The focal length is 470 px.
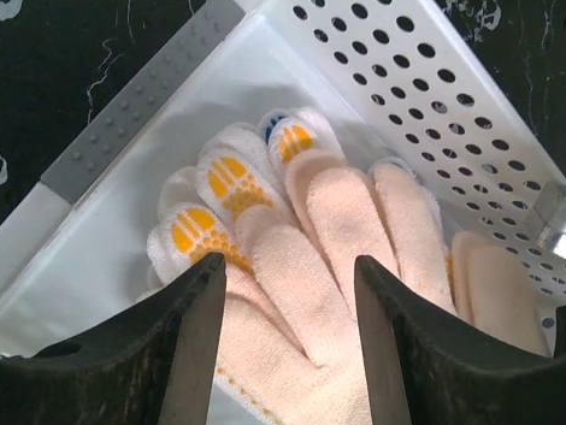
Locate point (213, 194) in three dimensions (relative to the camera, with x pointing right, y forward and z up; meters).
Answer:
(-0.029, 0.197, 0.008)

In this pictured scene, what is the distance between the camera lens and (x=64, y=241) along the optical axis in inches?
8.02

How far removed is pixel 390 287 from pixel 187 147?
0.143 metres

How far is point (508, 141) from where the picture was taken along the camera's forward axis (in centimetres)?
21.5

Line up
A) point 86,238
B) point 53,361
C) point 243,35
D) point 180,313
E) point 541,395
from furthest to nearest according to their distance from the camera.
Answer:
point 243,35
point 86,238
point 180,313
point 53,361
point 541,395

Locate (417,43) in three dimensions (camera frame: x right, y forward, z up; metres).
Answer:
(0.057, 0.199, 0.072)

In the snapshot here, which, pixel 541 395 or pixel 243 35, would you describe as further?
pixel 243 35

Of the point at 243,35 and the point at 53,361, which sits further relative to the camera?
the point at 243,35

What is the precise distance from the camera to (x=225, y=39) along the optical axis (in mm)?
150

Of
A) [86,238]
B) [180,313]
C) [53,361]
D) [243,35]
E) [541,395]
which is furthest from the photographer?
[243,35]

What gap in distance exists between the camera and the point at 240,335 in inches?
7.50

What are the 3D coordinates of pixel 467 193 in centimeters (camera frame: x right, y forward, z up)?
(10.6, 26.9, 1.1)

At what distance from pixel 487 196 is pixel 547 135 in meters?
0.126

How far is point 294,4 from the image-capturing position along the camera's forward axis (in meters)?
0.221

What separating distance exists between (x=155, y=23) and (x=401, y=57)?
0.376 ft

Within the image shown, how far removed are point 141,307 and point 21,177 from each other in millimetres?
130

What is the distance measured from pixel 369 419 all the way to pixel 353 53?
0.561 ft

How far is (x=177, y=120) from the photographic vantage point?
0.223m

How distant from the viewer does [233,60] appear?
23.4cm

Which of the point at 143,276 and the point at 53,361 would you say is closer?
the point at 53,361

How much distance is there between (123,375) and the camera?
0.062 meters

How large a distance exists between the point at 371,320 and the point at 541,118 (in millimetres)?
296

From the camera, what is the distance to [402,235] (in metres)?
0.226
